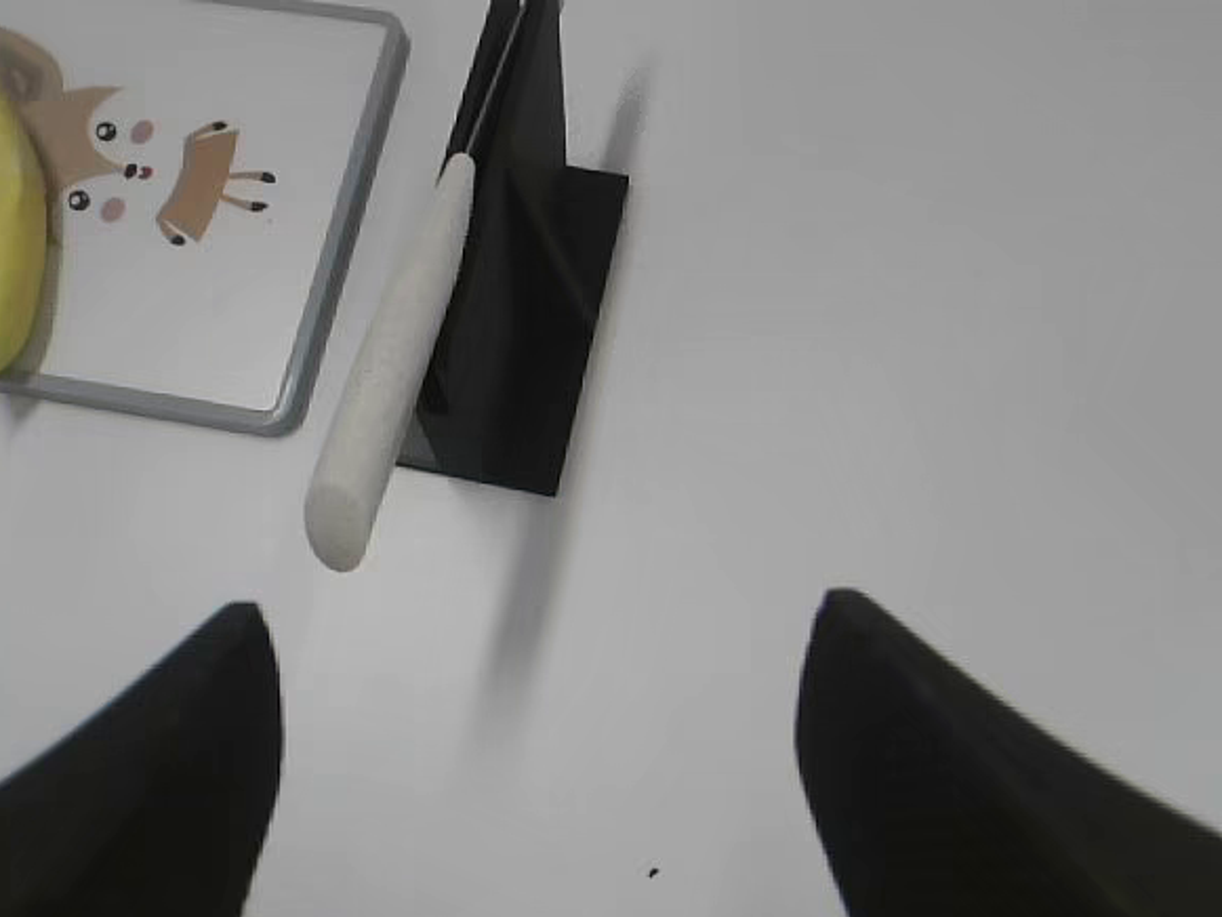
(1) If this photo were mirrored left to right, would the handle at pixel (360, 453) end up on the right half?
(A) yes
(B) no
Solution: (A)
(2) If the handle at pixel (360, 453) were shoved to the right across the picture, would it head toward the middle or the edge?
(A) the middle
(B) the edge
Solution: (A)
